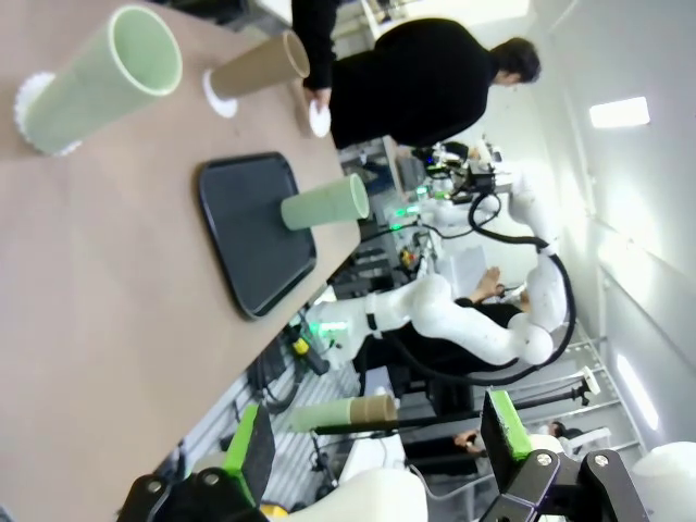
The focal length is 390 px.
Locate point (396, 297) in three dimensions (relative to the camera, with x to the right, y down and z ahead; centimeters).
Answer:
(14.2, 8.6, 113.1)

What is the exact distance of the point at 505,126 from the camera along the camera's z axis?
460.6 cm

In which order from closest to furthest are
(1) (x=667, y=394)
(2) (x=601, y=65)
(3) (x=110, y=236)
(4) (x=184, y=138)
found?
(3) (x=110, y=236) → (4) (x=184, y=138) → (1) (x=667, y=394) → (2) (x=601, y=65)

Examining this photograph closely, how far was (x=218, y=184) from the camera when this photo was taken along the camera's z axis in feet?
1.953

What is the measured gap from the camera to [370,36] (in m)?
3.422

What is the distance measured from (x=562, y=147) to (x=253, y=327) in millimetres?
4503

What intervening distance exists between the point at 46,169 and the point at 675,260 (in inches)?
128.18

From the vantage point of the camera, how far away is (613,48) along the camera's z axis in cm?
226.1

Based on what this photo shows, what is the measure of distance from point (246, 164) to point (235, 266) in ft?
0.668

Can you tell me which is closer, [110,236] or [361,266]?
[110,236]

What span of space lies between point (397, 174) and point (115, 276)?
2.086 metres

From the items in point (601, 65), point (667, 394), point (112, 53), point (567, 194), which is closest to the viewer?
point (112, 53)

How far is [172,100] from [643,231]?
3.378m

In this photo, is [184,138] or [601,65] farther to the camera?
[601,65]

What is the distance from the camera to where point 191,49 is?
57.5cm

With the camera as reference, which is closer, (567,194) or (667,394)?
(667,394)

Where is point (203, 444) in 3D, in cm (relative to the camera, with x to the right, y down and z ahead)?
(-25.4, 31.4, 62.8)

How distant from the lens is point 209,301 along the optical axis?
533 mm

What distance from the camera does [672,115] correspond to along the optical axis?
1.822m

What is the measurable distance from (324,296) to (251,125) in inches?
25.31

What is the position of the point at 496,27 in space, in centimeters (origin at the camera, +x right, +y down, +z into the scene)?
(156.5, -250.7, 341.9)

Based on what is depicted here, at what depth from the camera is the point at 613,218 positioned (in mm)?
3099

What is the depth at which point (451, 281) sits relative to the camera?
104.06 inches
